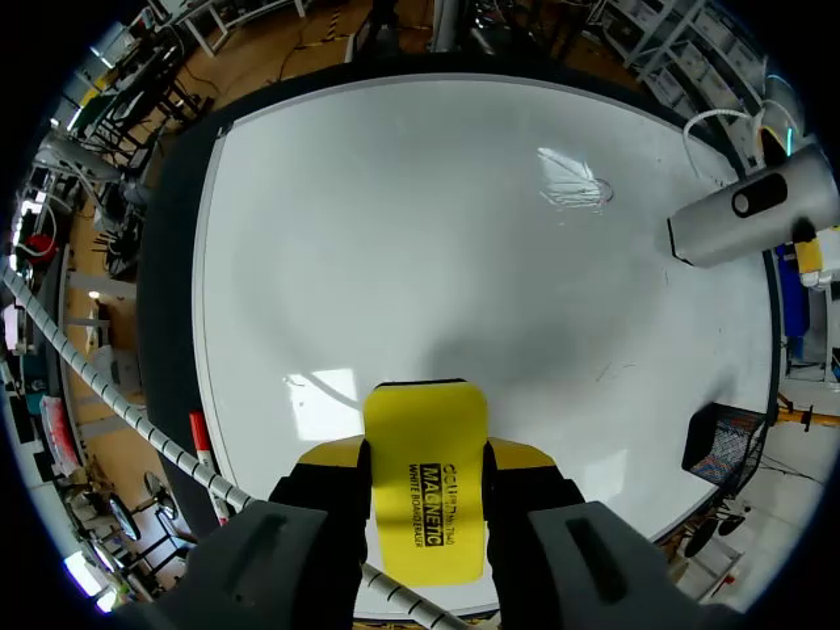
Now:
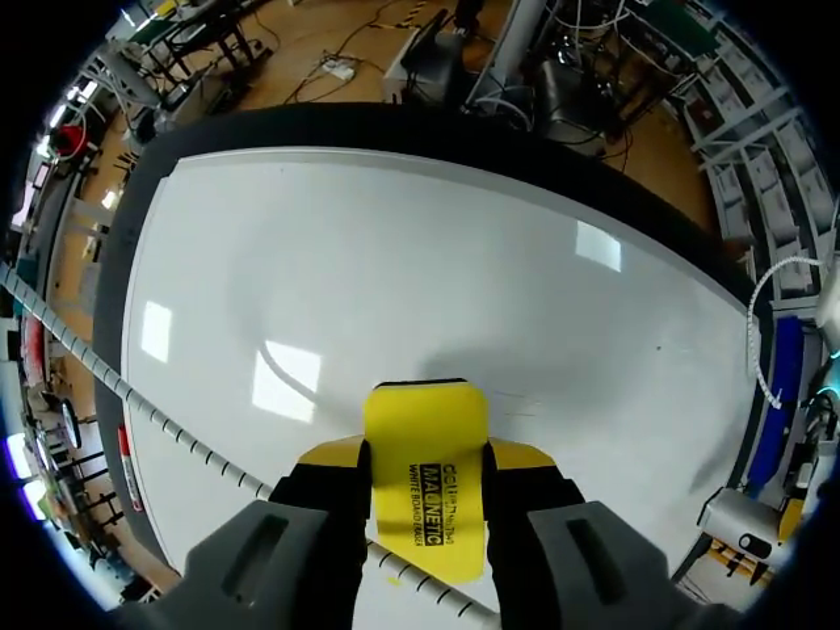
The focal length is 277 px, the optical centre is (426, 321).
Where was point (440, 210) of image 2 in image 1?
[497, 95]
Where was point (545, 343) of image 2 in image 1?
[594, 154]
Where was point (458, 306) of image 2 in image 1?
[537, 138]
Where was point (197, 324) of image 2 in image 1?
[318, 204]
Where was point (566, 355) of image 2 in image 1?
[609, 161]
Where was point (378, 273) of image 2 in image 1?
[479, 127]
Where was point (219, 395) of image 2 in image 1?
[363, 253]
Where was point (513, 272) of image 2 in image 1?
[555, 120]
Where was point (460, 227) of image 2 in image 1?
[513, 101]
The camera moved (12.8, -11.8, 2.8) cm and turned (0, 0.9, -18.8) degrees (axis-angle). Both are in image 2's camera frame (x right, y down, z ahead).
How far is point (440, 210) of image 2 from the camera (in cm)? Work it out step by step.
In image 1: (497, 95)
Lens distortion: too large to triangulate
Estimated depth ≈ 17.6 cm
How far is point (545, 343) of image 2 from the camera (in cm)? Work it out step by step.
In image 1: (594, 154)
Lens distortion: too large to triangulate
Estimated depth ≈ 17.6 cm
